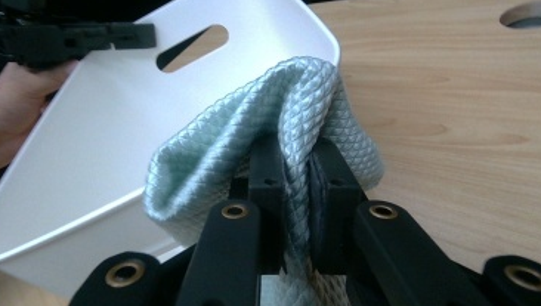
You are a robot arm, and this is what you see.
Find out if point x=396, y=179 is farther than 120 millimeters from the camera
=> yes
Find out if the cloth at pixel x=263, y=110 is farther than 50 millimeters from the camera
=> yes
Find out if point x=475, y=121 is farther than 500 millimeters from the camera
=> no
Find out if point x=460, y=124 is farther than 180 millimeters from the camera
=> yes
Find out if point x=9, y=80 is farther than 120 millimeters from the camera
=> yes
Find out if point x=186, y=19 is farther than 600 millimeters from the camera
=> no
